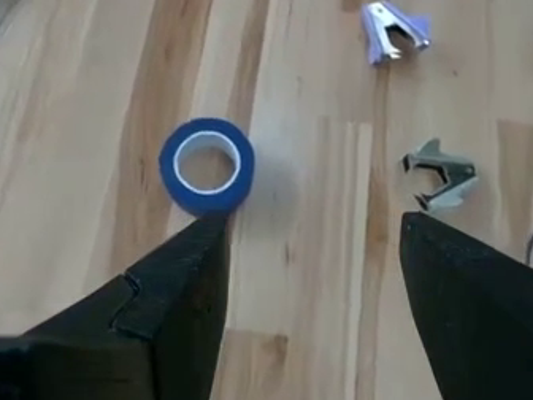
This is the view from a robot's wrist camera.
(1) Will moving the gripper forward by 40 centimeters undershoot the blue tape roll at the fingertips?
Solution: Nope.
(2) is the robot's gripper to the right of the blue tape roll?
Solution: Yep.
